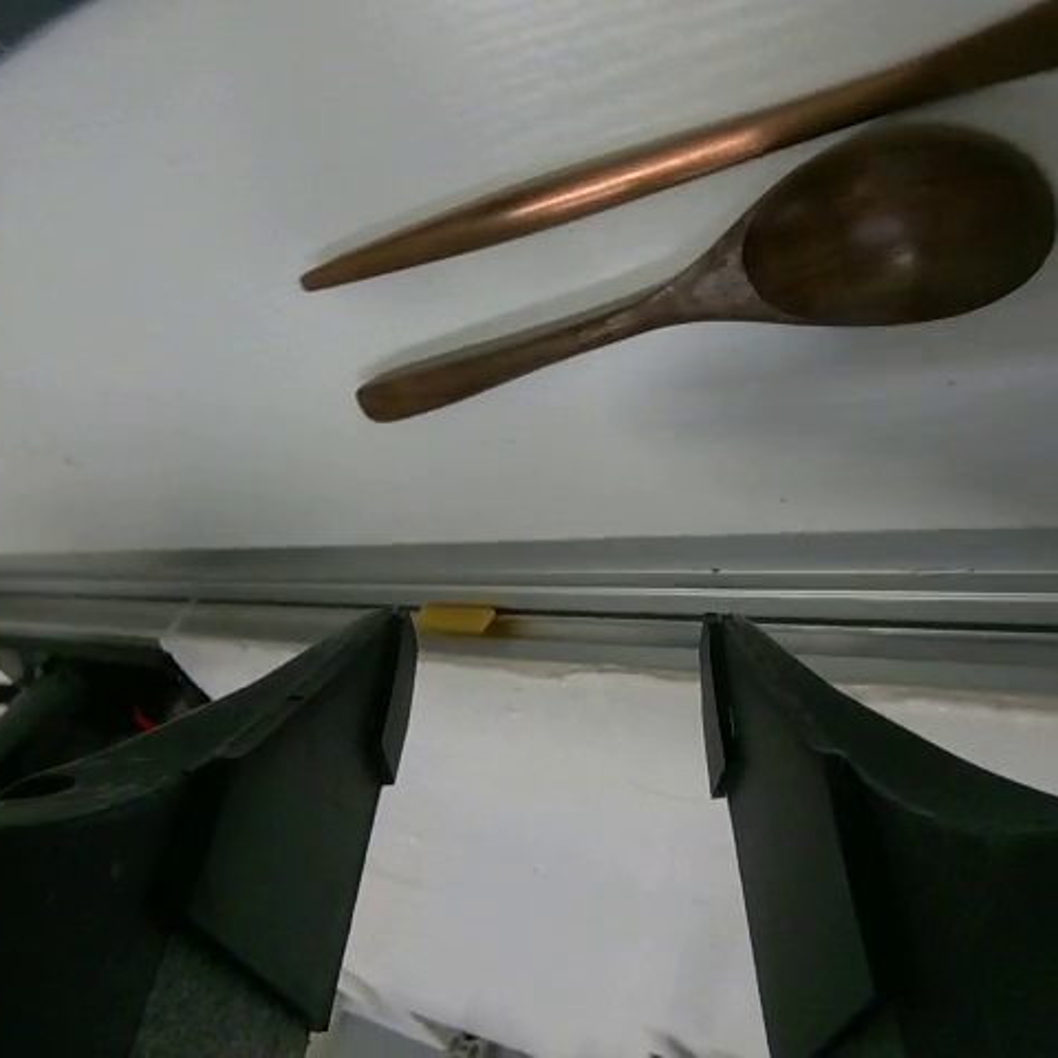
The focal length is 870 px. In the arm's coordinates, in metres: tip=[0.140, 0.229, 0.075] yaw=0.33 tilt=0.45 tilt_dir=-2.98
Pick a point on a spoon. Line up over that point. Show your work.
Spoon: at (913, 221)
Going straight down, the gripper lands at: (690, 419)
Offset right in the image ≈ 0.035 m
Offset up in the image ≈ 0.060 m
Image right, in the arm's axes = (cos(yaw), sin(yaw)) = (cos(0.33), sin(0.33)) = (0.946, 0.324)
Image up, in the arm's axes = (-sin(yaw), cos(yaw)) = (-0.324, 0.946)
Move = offset right × image right + offset up × image up = 0.035 × (0.946, 0.324) + 0.060 × (-0.324, 0.946) = (0.014, 0.068) m
Goal = tip + move = (0.140, 0.229) + (0.014, 0.068) = (0.154, 0.297) m
Distance to move = √(0.014² + 0.068²) = 0.069 m
Lined up before the move (within 0.02 m)? 0.069 ≥ 0.02, so no
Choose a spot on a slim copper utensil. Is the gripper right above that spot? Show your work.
Slim copper utensil: at (1050, 34)
Going straight down, the gripper lands at: (690, 419)
Offset right in the image ≈ 0.045 m
Offset up in the image ≈ 0.083 m
Image right, in the arm's axes = (cos(yaw), sin(yaw)) = (cos(0.33), sin(0.33)) = (0.946, 0.324)
Image up, in the arm's axes = (-sin(yaw), cos(yaw)) = (-0.324, 0.946)
Move = offset right × image right + offset up × image up = 0.045 × (0.946, 0.324) + 0.083 × (-0.324, 0.946) = (0.016, 0.093) m
Goal = tip + move = (0.140, 0.229) + (0.016, 0.093) = (0.156, 0.322) m
Distance to move = √(0.016² + 0.093²) = 0.094 m
Lined up (within 0.02 m)? 0.094 ≥ 0.02, so no
